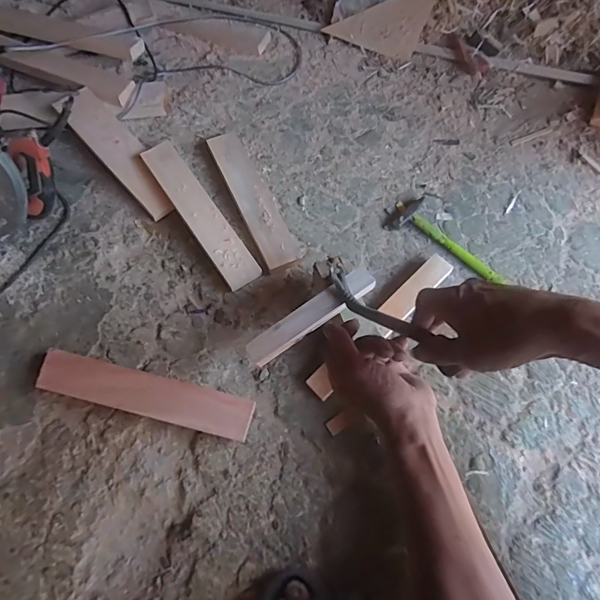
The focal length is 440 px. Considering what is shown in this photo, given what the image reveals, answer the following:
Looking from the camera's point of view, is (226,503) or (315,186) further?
(315,186)

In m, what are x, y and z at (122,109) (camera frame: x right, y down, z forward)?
(-0.381, -0.412, 0.933)

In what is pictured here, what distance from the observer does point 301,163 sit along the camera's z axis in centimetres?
91.6

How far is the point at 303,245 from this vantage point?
32.99 inches

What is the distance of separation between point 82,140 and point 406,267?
27.58 inches

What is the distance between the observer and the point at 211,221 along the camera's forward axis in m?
0.816

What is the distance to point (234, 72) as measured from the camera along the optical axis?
100.0 centimetres

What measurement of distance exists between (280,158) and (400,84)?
33.8 cm

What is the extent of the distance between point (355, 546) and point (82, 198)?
0.804 metres

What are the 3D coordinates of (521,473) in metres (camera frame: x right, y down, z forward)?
(0.347, 0.270, 0.684)

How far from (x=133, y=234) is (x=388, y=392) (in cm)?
64.7

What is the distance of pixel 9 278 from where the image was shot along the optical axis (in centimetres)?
81.4

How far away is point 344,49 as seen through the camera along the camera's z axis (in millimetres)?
1014

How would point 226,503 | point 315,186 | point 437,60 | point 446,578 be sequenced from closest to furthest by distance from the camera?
point 446,578 → point 226,503 → point 315,186 → point 437,60

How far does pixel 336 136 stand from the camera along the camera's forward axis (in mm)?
938

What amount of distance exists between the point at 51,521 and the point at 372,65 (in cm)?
107.4

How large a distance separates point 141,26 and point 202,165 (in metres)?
0.440

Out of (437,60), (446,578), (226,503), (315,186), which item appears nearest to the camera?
(446,578)

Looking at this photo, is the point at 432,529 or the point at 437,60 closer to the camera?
the point at 432,529

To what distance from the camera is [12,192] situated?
0.741 metres

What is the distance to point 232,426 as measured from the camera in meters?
0.698

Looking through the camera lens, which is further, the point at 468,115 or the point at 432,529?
the point at 468,115

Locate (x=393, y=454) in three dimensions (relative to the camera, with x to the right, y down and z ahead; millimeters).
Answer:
(83, 136, 389)
